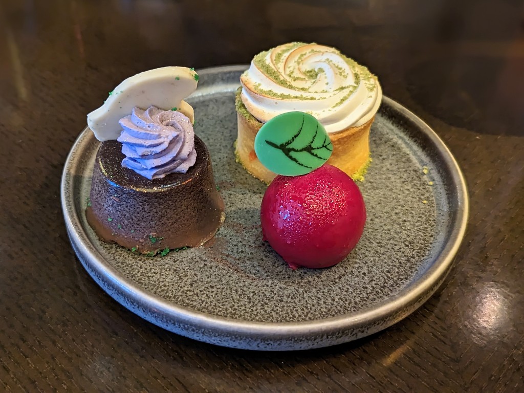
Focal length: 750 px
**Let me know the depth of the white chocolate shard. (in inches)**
around 13.6 inches

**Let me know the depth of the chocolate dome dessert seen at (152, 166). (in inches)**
around 13.5 inches

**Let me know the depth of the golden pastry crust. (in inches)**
around 15.2 inches

